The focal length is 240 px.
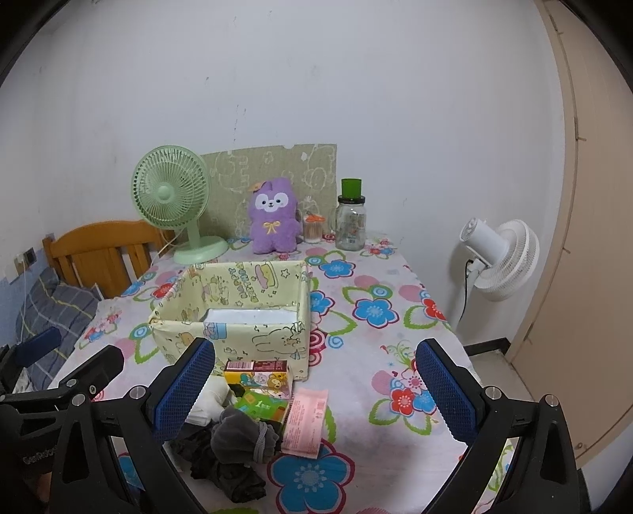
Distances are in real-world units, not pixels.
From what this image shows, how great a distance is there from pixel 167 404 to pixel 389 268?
1.770 ft

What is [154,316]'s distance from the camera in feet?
0.833

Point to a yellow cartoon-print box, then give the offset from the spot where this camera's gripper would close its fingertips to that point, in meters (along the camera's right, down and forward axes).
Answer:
(237, 328), offset (-0.081, 0.023, 0.111)

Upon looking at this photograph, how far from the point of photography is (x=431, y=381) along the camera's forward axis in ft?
0.286

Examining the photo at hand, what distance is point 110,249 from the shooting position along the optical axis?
729 mm

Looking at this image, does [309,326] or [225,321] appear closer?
[309,326]

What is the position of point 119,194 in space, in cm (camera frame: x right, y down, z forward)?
(-72.7, -28.4, 65.7)

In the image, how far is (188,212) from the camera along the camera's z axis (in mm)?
523

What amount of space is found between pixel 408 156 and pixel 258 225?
0.499m

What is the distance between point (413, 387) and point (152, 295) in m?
0.544

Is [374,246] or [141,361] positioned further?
[374,246]

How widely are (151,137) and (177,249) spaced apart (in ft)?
1.331

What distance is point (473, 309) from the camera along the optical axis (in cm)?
96.1

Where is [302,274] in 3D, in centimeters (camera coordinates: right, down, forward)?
(-1.8, 0.4, 34.0)

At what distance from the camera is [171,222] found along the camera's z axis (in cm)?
52.0

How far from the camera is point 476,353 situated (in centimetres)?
111.8

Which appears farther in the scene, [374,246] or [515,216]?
[515,216]

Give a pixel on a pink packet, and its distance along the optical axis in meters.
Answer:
(307,421), 0.229 meters

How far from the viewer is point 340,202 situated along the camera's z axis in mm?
603
